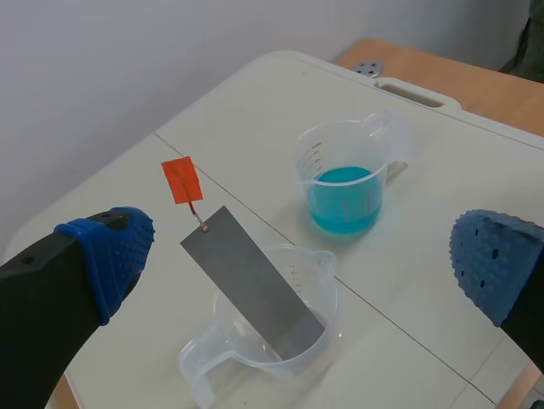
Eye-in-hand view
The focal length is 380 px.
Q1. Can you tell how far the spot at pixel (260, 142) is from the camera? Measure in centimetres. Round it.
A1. 53 cm

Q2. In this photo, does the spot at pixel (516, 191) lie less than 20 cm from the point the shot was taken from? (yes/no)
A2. no

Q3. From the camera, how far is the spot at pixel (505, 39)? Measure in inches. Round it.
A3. 65 in

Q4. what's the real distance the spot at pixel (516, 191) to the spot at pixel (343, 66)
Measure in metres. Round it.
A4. 0.69 m

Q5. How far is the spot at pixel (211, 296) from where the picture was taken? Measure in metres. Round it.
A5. 0.39 m

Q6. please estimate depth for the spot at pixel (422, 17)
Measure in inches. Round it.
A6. 46 in

